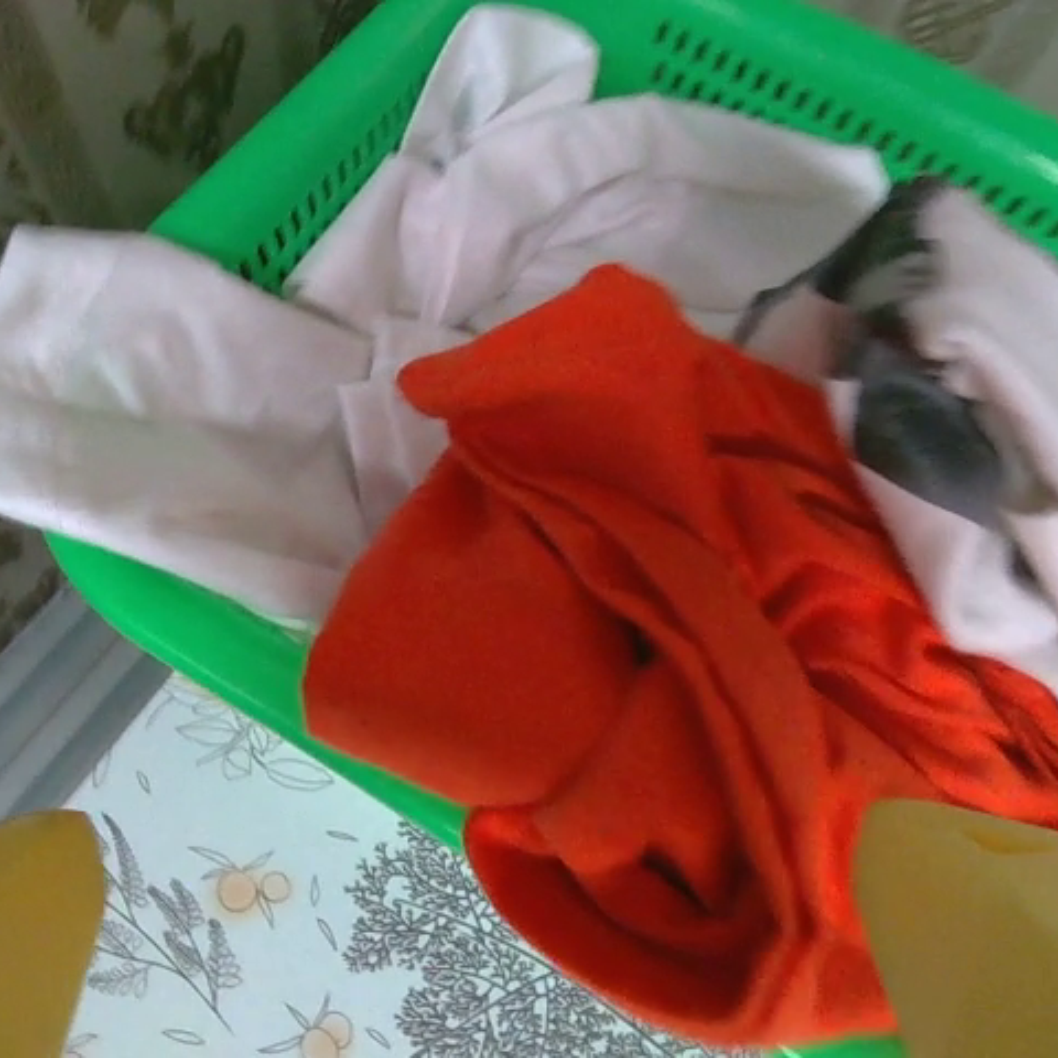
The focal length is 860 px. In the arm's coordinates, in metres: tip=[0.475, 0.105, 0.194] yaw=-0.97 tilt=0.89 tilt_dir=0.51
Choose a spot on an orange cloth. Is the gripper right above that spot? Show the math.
Orange cloth: at (640, 633)
Spot straight below the gripper: (416, 895)
Gap right in the image ≈ 0.033 m
Gap up in the image ≈ 0.038 m
Image right, in the arm's axes = (cos(yaw), sin(yaw)) = (cos(-0.97), sin(-0.97)) = (0.565, -0.825)
Image up, in the arm's axes = (-sin(yaw), cos(yaw)) = (0.825, 0.565)
Move = gap right × image right + gap up × image up = 0.033 × (0.565, -0.825) + 0.038 × (0.825, 0.565) = (0.050, -0.006) m
Target = tip + move = (0.475, 0.105) + (0.050, -0.006) = (0.525, 0.099) m
Length of the move = √(0.050² + (-0.006)²) = 0.050 m
Lined up (within 0.02 m)? 0.050 ≥ 0.02, so no
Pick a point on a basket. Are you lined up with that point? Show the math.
Basket: at (776, 60)
Spot straight below the gripper: (416, 895)
Gap right in the image ≈ 0.104 m
Gap up in the image ≈ 0.234 m
Image right, in the arm's axes = (cos(yaw), sin(yaw)) = (cos(-0.97), sin(-0.97)) = (0.565, -0.825)
Image up, in the arm's axes = (-sin(yaw), cos(yaw)) = (0.825, 0.565)
Move = gap right × image right + gap up × image up = 0.104 × (0.565, -0.825) + 0.234 × (0.825, 0.565) = (0.252, 0.046) m
Target = tip + move = (0.475, 0.105) + (0.252, 0.046) = (0.727, 0.151) m
Length of the move = √(0.252² + 0.046²) = 0.256 m
Lined up (within 0.02 m)? 0.256 ≥ 0.02, so no
